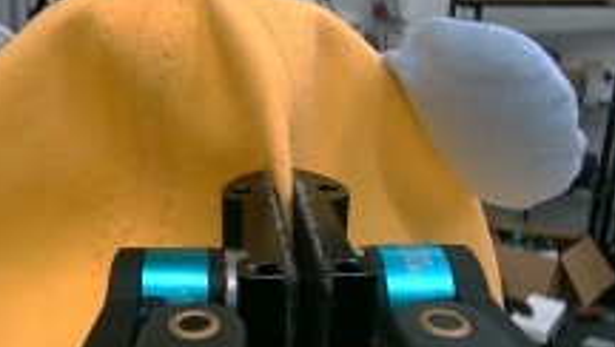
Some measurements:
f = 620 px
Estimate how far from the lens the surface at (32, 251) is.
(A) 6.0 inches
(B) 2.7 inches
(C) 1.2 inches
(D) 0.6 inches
A

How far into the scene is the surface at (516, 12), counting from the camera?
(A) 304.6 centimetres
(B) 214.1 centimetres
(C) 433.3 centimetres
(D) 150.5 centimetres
A

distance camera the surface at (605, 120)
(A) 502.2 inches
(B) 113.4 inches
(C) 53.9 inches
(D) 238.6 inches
B

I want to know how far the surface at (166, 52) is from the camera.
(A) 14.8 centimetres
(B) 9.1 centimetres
A

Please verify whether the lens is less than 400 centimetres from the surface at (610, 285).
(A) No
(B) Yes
B

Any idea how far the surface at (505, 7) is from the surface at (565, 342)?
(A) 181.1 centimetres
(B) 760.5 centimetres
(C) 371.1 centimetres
A

